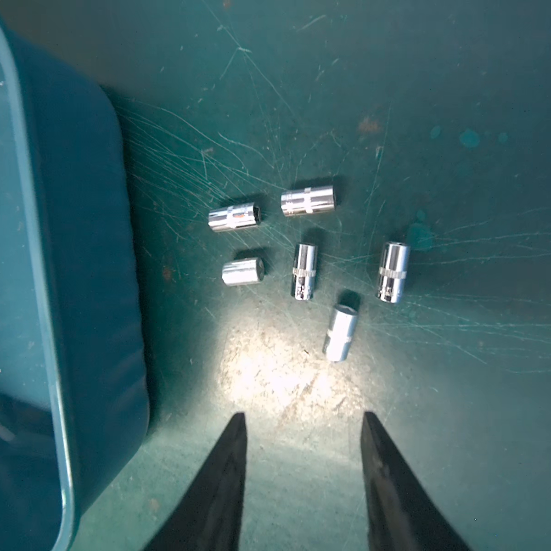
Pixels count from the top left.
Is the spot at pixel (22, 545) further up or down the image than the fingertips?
down
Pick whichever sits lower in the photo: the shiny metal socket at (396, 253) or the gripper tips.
the gripper tips
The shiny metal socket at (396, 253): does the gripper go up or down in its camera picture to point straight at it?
up
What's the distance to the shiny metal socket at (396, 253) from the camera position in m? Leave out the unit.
0.142
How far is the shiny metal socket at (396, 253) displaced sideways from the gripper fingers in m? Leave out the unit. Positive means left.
-0.045
